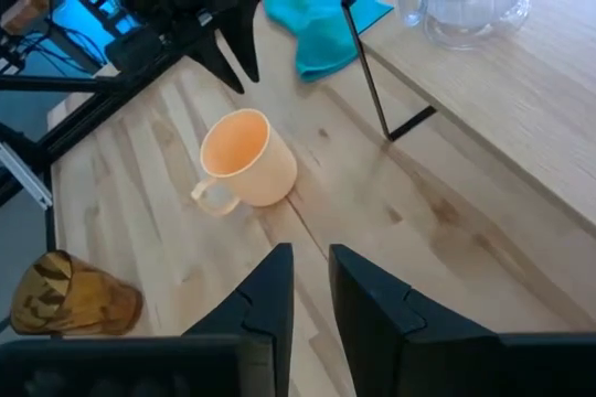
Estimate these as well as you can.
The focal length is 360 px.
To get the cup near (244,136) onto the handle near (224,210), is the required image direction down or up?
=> Down
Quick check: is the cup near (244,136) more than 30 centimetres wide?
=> No
